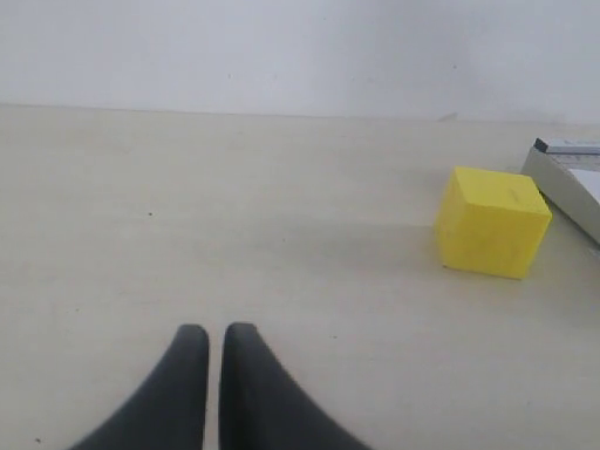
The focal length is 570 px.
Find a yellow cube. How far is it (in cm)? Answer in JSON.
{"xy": [495, 215], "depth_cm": 43.6}
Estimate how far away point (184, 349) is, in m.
0.103
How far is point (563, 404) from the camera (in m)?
0.342
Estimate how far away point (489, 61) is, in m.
0.650
